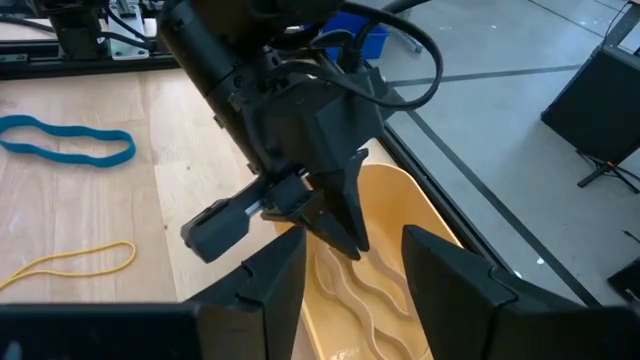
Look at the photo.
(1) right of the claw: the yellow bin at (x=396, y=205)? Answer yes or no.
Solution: yes
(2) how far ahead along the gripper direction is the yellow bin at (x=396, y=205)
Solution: 21.0cm
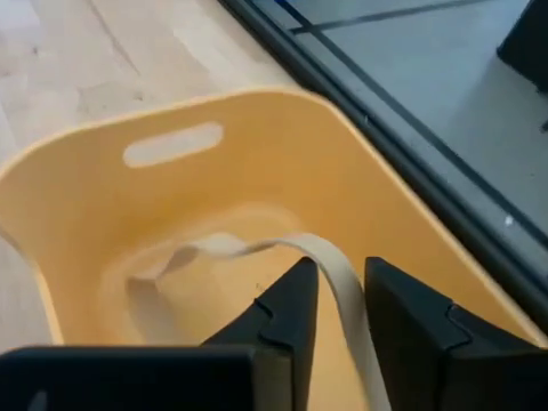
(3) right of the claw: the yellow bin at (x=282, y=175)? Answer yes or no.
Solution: no
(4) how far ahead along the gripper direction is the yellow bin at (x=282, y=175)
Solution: 10.7cm
